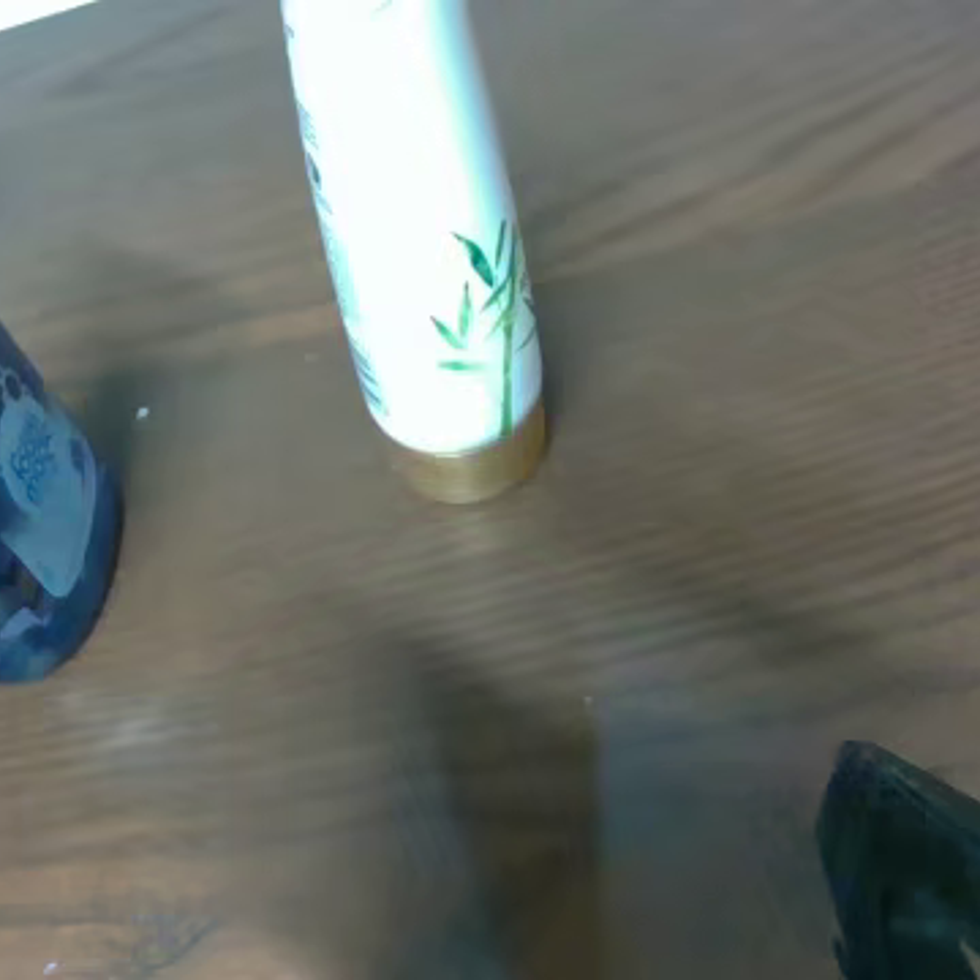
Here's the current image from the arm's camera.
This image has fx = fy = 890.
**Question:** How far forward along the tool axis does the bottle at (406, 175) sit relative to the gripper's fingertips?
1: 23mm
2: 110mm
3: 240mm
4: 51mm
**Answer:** 2

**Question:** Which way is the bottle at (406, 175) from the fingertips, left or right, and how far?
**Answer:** right: 4mm

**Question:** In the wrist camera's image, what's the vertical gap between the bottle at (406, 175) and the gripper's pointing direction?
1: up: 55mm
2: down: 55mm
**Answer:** 1

